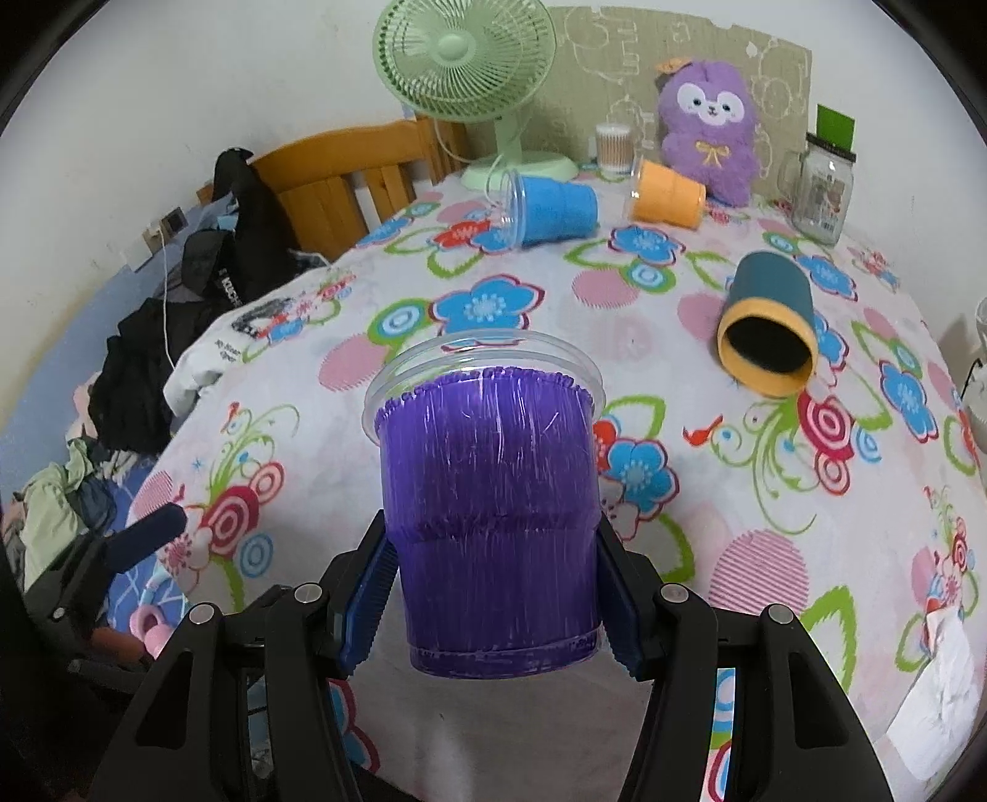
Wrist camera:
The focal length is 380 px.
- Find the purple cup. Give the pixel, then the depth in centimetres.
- (491, 512), 8 cm
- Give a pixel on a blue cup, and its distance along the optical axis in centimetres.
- (548, 205), 29 cm
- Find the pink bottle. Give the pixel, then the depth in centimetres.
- I can't answer that: there isn't a pink bottle in the photo.
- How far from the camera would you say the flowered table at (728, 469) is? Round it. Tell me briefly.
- 17 cm.
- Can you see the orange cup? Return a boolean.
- True
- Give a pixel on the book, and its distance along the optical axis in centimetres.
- The camera can't see the book from here.
